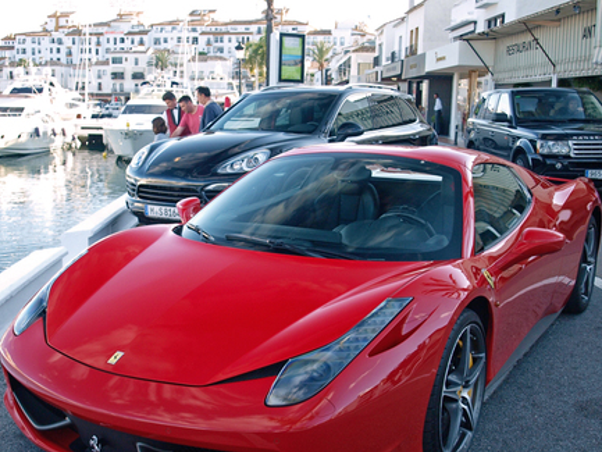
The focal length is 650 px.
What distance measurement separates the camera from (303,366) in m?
2.16

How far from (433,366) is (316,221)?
3.53 feet

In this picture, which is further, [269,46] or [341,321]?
[269,46]

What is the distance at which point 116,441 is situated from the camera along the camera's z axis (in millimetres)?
2118

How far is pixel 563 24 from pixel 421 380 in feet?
65.7

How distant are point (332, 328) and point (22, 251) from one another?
1008cm

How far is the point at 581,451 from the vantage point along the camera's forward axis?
9.49 ft

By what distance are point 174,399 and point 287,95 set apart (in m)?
6.35

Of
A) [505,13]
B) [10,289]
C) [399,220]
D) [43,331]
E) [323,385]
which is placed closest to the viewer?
[323,385]

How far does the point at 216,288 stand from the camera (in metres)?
2.62

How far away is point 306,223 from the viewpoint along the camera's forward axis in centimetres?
325

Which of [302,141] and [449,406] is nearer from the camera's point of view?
[449,406]

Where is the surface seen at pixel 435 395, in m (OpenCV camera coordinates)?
(0.49, 0.62, 2.43)

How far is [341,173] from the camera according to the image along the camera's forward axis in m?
3.51

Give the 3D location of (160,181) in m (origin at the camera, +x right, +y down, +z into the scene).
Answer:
(-1.45, -0.46, 6.57)

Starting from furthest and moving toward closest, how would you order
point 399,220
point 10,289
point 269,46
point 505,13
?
point 505,13, point 269,46, point 10,289, point 399,220

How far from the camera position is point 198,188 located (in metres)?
6.45

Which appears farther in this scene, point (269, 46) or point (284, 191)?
point (269, 46)

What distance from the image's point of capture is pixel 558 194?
15.0ft

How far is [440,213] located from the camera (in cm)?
317

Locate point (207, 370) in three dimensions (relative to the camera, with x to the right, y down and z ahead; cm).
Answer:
(-31, 48, 216)

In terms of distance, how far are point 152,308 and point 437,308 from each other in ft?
3.64

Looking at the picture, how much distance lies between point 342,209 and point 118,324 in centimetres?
133
